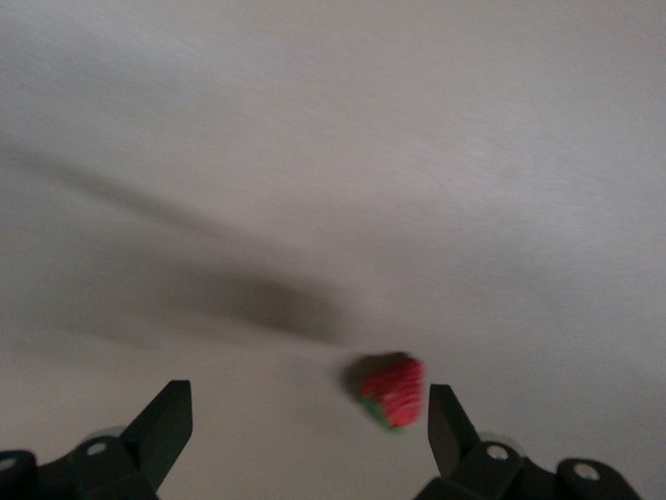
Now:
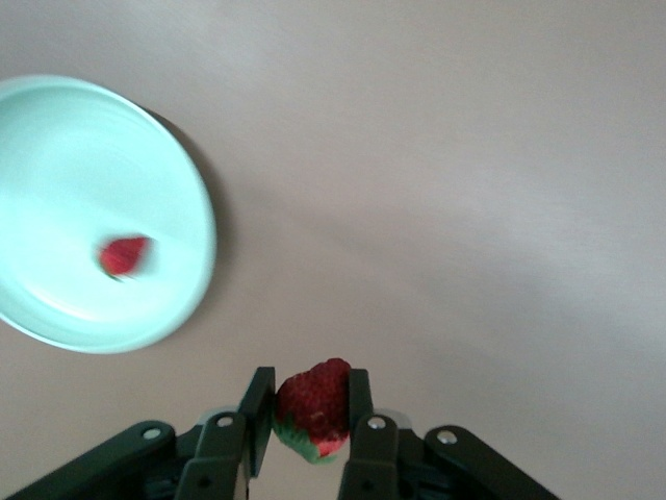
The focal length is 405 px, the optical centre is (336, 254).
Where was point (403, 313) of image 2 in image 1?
[217, 208]
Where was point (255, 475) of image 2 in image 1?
on the gripper
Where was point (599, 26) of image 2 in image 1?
out of view
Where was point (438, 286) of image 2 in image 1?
[268, 149]
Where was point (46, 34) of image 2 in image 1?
out of view
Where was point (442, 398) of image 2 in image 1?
[324, 353]
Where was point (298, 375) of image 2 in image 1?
moved
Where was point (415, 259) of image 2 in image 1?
[214, 101]
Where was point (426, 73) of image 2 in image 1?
out of view
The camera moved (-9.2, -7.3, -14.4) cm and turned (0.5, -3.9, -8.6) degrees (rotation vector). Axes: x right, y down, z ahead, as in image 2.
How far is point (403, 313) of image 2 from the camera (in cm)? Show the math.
In image 1: (217, 208)
Lens distortion: small
Corrected for the turn = (217, 208) rotated by (-0.5, 3.9, 8.6) degrees = (254, 197)
Shift in x = 254 − 403 = -149 px
Pixels from centre = 254 − 336 = -82 px
Depth = (focal length × move right − pixels from centre × move ahead) ÷ shift = (405 × (-9.2) − (-82) × (-14.4)) ÷ (-149) = (-3726 − 1180.8) ÷ (-149) = -4906.8 ÷ (-149) = 32.9 cm
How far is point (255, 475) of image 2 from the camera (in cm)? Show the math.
In image 1: it moves with the camera, so can't triangulate
Depth ≈ 12.8 cm
